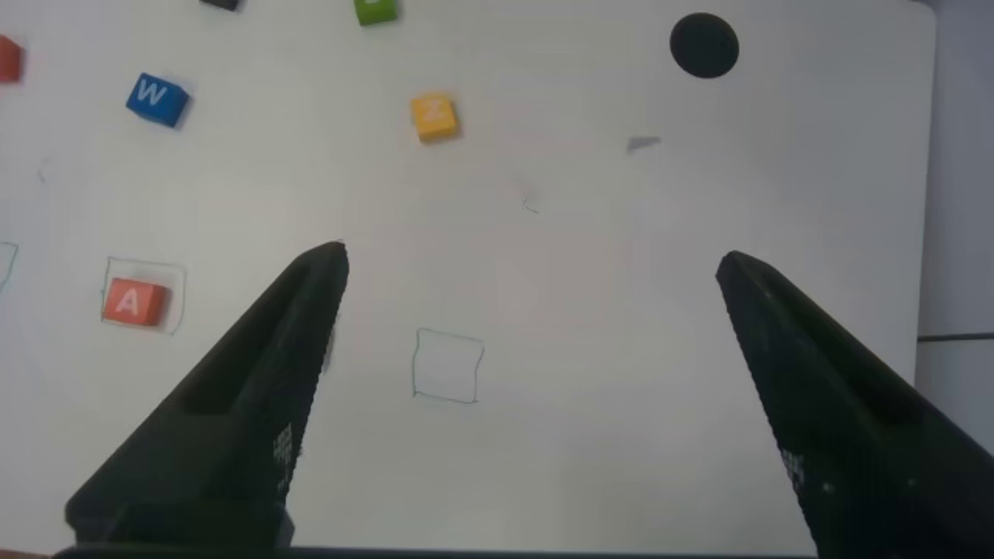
The square @ (446, 354) width in cm? -> 4.7
How far away does the orange block @ (135, 297) sit from the point where this was shot in cm? -> 35.0
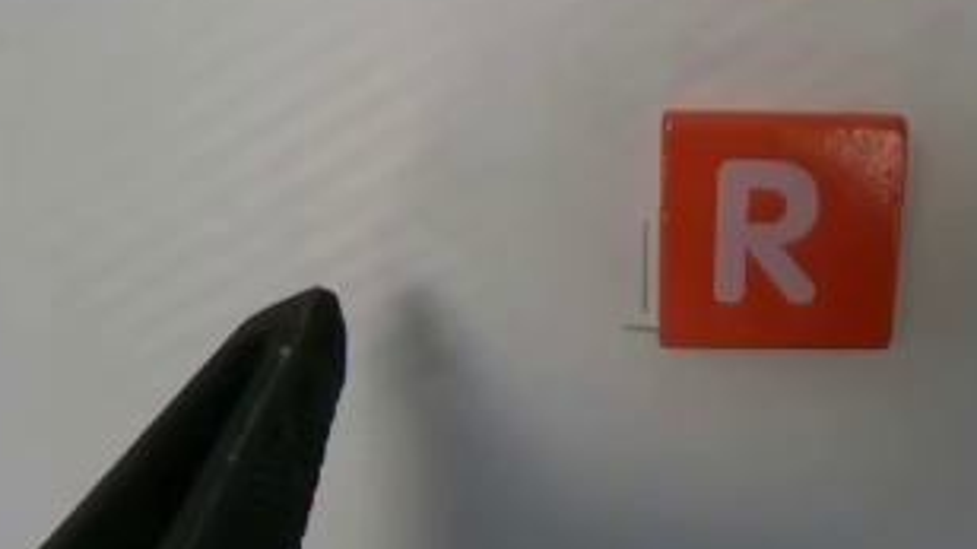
The orange block width in cm? -> 3.0
How far away does the orange block sit from the point where this was shot in cm? -> 12.6
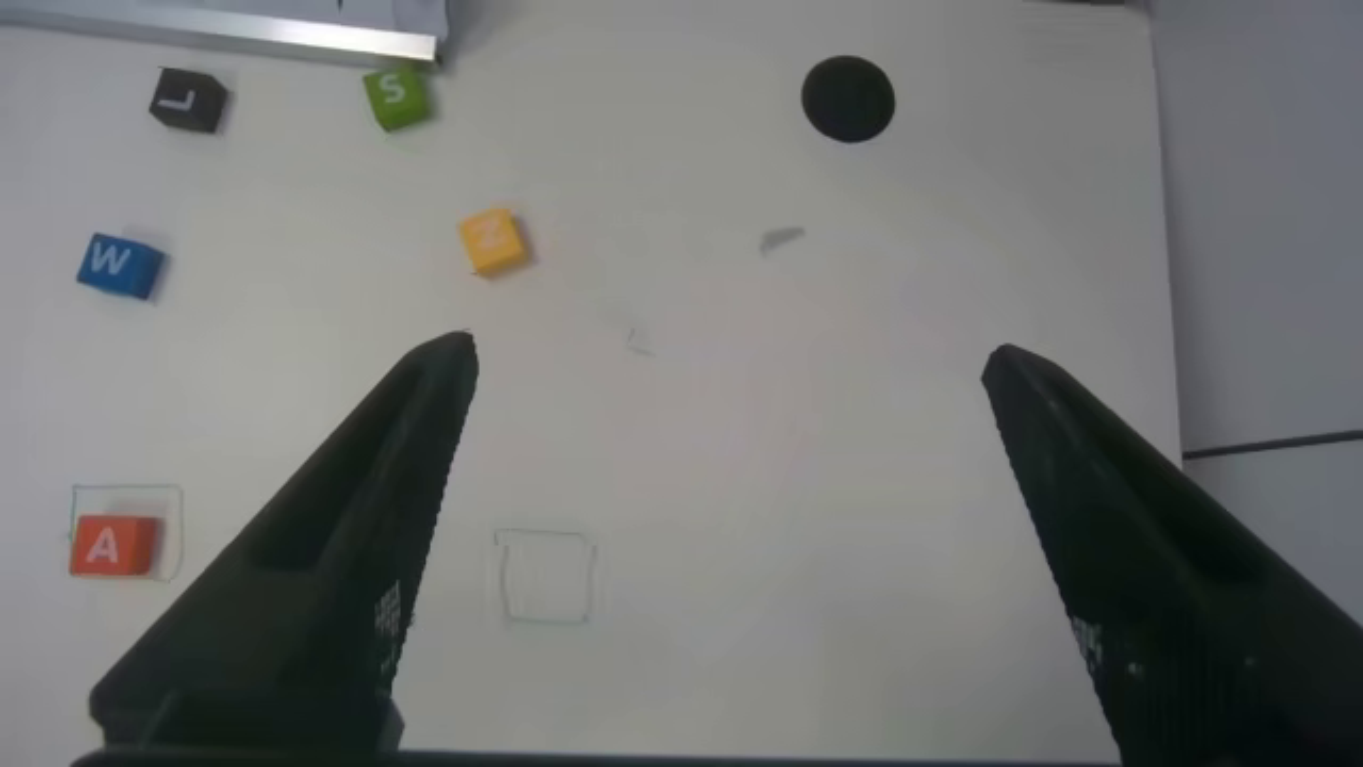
The green square width in cm? -> 3.2
How far away does the green square sit from the point where this was shot in cm? -> 39.9
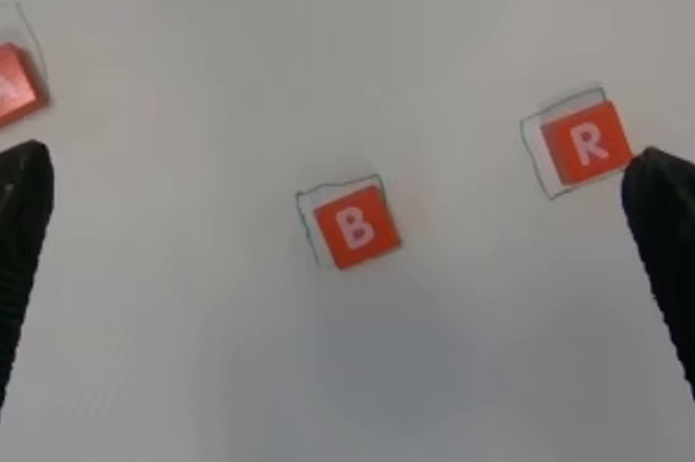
How far away does the orange block @ (359, 227) sit from the point where this was shot in cm? -> 33.8
